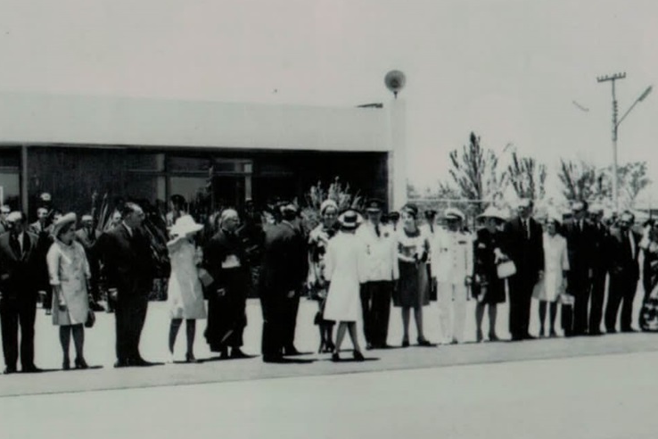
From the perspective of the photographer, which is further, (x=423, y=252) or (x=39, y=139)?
(x=39, y=139)

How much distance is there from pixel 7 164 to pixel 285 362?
52.7 ft

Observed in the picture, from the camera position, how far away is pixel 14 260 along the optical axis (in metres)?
13.6

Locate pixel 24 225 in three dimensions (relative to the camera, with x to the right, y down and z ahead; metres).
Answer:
(-3.07, 0.06, 14.44)

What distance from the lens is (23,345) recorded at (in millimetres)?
13723

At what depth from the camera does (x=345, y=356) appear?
48.7 ft

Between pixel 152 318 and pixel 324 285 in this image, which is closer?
pixel 324 285

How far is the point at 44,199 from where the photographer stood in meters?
18.7

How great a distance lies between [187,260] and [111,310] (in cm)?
478

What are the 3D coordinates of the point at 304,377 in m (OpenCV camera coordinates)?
(-0.22, 1.44, 12.90)

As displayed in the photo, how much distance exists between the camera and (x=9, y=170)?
28978 mm

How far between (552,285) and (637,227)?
149 inches

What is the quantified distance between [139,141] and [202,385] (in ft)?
59.4

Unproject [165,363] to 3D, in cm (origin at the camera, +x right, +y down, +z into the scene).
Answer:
(-164, 144, 1432)

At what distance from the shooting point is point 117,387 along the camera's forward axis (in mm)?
12290

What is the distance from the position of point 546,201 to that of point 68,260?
6.35m

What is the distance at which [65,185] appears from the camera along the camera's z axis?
29.5 meters

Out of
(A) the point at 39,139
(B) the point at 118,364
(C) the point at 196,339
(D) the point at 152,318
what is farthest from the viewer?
(A) the point at 39,139

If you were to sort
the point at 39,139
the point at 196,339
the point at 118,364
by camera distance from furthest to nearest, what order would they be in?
the point at 39,139 → the point at 196,339 → the point at 118,364

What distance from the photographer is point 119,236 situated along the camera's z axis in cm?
1409

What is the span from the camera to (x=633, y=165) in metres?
67.0

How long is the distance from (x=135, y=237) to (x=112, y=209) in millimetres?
15312
